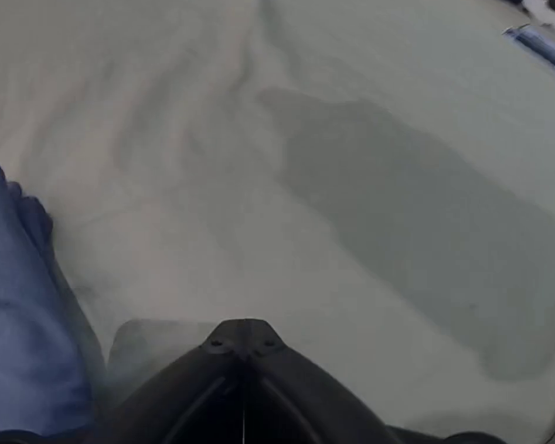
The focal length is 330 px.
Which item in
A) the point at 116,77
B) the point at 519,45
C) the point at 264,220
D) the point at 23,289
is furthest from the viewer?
the point at 519,45

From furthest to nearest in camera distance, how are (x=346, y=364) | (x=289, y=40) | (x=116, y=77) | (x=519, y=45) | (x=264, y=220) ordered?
(x=519, y=45), (x=289, y=40), (x=116, y=77), (x=264, y=220), (x=346, y=364)

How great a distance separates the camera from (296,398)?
0.070 metres

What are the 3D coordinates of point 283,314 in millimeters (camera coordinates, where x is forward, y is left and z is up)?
(136, -3, -39)

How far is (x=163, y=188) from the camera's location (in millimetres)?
158

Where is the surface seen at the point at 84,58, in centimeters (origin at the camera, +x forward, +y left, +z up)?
(20.4, 14.7, 12.2)

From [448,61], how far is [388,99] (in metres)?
0.116

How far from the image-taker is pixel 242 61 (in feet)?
0.721

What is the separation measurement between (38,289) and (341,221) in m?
0.135

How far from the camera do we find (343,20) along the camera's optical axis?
27.6 centimetres

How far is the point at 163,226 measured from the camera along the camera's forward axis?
0.484 ft

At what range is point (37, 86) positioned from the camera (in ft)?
0.602

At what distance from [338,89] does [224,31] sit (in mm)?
109

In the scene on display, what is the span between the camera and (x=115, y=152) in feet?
0.539

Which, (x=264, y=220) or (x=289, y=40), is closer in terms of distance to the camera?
(x=264, y=220)

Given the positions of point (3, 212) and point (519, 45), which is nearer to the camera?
point (3, 212)

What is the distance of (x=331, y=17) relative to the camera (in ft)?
0.907

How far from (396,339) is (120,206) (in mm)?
141

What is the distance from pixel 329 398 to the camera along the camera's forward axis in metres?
0.069

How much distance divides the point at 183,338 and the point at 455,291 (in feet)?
0.421

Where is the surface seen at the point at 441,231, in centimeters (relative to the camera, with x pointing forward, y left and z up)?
(16.8, -8.8, -0.7)

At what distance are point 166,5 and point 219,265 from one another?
0.261 metres

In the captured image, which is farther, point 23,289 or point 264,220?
point 264,220
